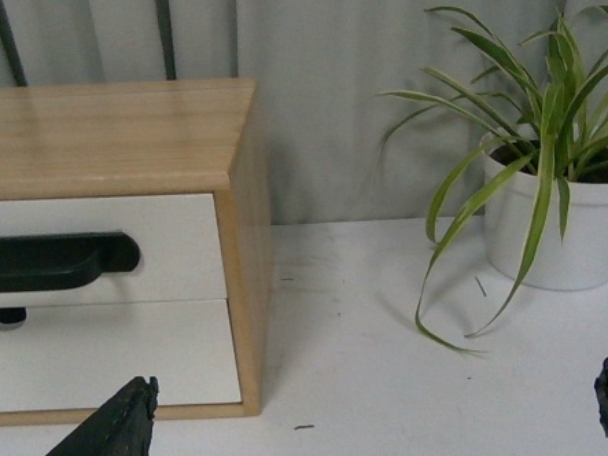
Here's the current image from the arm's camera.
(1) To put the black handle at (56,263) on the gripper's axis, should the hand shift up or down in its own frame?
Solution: down
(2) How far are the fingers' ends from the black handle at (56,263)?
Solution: 27.6 cm
